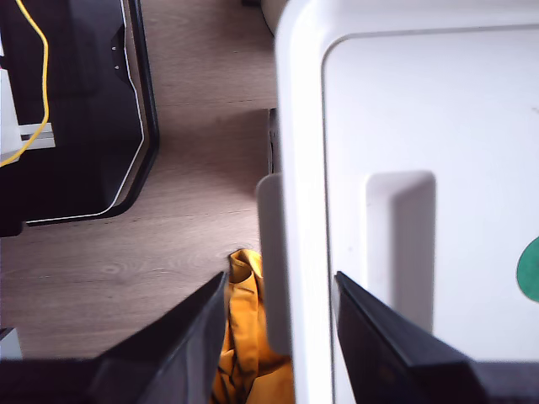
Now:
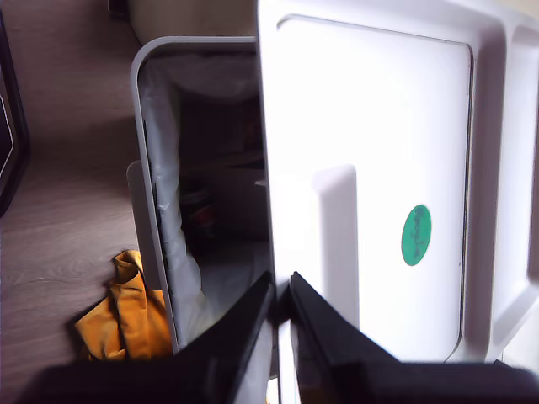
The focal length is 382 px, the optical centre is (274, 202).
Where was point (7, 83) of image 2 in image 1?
[141, 75]
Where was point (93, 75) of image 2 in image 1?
[222, 66]
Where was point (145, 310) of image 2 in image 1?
[256, 313]
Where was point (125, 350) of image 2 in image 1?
[233, 351]
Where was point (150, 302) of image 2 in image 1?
[261, 305]
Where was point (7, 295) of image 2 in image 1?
[131, 282]
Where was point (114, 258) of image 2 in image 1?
[230, 256]
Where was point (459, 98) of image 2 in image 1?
out of view
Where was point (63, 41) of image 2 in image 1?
[195, 31]
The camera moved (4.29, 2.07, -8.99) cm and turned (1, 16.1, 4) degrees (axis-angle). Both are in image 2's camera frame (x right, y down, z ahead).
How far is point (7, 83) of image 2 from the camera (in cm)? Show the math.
Match in image 1: (141, 75)
Lens distortion: small
Without the rotation = (141, 75) rotated by (-1, -16.1, -4) degrees = (-5, 78)
Disparity in x = -5 - 7 = -12 px
Pixels from centre = -5 - 274 = -279 px
Depth = (focal length × move right - pixels from centre × move ahead) / disparity = (382 × 4.29 - (-279) × (-8.99)) / (-12) = (1638.78 - 2508.21) / (-12) = -869.43 / (-12) = 72.5 cm
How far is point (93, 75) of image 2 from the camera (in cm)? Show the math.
Match in image 1: (222, 66)
Lens distortion: small
Without the rotation = (222, 66) rotated by (-1, -16.1, -4) degrees = (96, 70)
Disparity in y = 70 - 75 = -5 px, too small to triangulate
Depth by eye ≈ 80.0 cm
